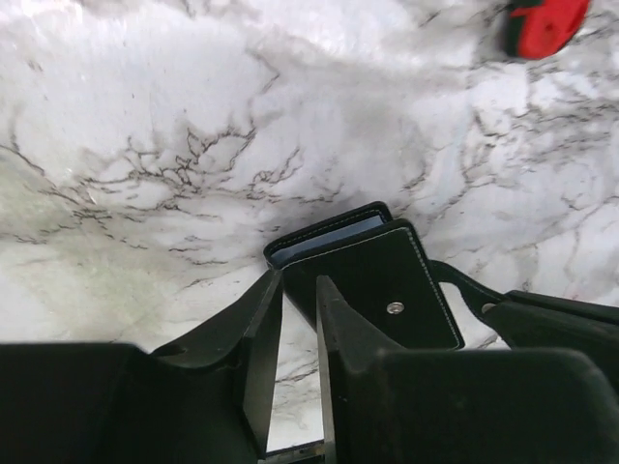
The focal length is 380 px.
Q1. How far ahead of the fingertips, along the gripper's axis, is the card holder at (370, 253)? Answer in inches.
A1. about 1in

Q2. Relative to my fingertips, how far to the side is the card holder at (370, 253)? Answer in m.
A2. 0.03m right

